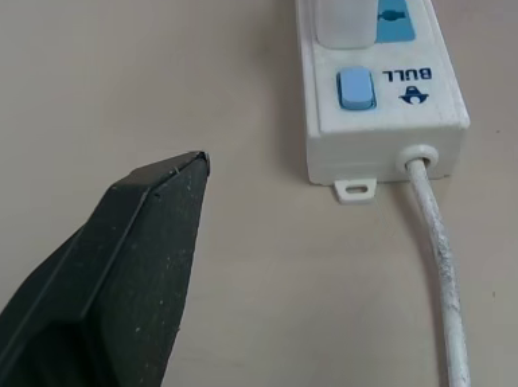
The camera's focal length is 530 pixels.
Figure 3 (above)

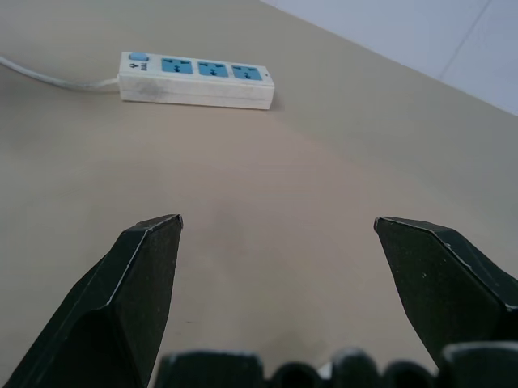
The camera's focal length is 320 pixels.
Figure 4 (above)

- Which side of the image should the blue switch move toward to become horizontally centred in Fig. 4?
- Right
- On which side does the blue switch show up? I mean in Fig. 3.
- Right
